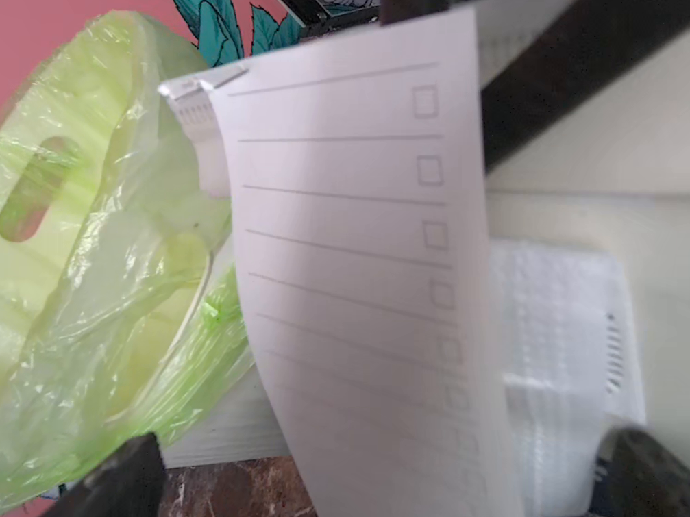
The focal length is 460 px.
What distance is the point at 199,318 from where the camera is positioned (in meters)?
0.233

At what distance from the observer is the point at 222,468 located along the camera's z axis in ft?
1.769

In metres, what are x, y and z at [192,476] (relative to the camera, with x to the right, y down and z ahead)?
(-0.167, 0.222, 0.566)

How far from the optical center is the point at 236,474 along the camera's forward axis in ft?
1.723

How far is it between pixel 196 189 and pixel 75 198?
24.4cm

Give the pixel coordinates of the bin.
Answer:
(33, 292)

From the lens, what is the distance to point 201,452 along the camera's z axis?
0.991 feet

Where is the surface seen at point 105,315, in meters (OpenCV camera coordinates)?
(-0.095, 0.020, 0.197)

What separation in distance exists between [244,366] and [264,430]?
0.088 m

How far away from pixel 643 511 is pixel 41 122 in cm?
43.2

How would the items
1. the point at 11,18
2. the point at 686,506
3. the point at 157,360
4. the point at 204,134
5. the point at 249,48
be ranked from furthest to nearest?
1. the point at 249,48
2. the point at 11,18
3. the point at 157,360
4. the point at 204,134
5. the point at 686,506

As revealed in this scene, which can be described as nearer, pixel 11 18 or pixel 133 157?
pixel 133 157

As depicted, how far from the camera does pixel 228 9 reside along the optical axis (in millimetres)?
654

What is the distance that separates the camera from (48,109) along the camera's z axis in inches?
14.43

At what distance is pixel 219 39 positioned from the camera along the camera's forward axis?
65.4cm

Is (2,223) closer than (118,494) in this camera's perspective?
No

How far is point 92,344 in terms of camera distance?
19.8 cm

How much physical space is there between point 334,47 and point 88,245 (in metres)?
0.153
